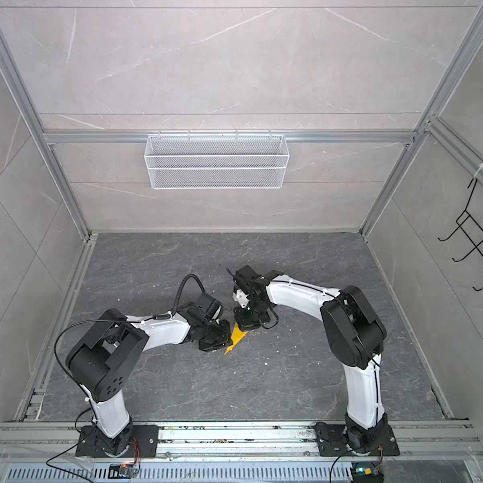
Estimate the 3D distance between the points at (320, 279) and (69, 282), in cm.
95.9
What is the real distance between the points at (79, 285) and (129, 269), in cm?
19.1
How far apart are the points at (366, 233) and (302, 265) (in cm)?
37.3
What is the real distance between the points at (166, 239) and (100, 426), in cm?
74.1
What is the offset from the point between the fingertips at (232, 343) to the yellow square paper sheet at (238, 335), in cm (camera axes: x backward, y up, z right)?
-2.9, 1.7, 2.1
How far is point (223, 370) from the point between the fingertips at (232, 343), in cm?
8.5
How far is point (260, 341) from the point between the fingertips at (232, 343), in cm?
9.2
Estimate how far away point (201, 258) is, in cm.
114.8
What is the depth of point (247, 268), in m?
0.83
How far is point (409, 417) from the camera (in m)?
0.79
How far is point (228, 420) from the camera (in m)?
0.79
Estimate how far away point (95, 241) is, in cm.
121.6
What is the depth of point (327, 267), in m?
1.12
